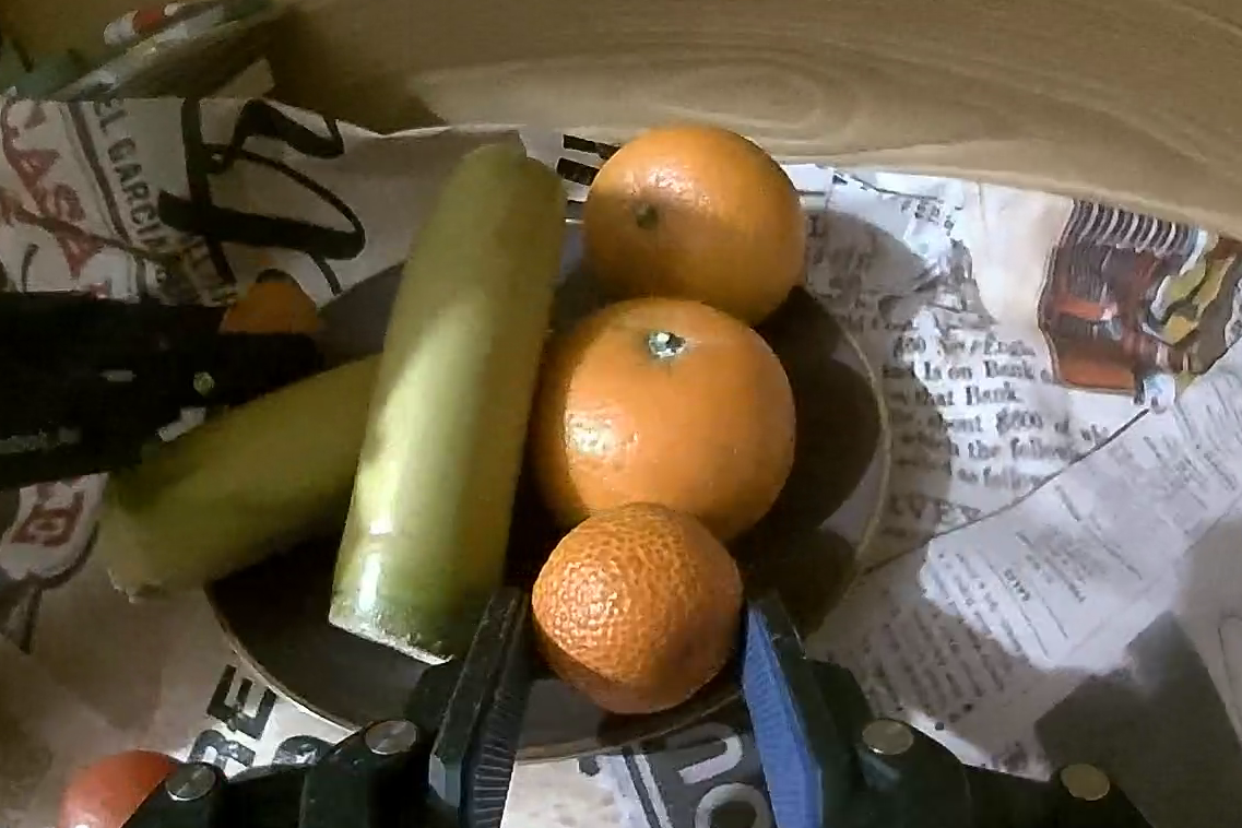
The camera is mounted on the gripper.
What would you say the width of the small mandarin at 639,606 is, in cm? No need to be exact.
3
